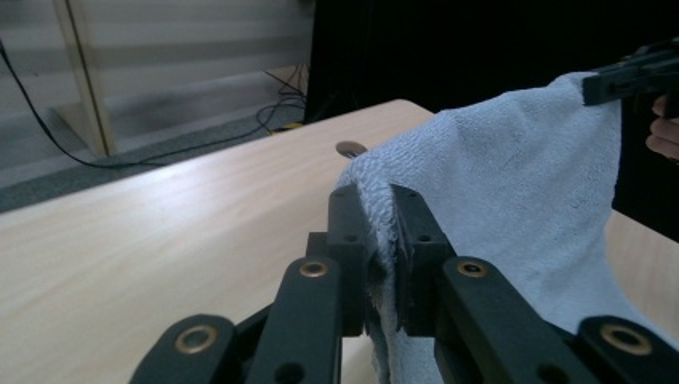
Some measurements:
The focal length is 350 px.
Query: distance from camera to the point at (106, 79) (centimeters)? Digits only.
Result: 123.2
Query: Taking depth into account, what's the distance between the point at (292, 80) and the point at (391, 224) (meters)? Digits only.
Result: 2.105
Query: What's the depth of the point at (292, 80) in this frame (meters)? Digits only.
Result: 2.071
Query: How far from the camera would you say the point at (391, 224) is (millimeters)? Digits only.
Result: 96
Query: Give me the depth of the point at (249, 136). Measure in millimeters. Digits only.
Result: 1727
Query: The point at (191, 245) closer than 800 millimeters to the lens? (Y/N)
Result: Y.
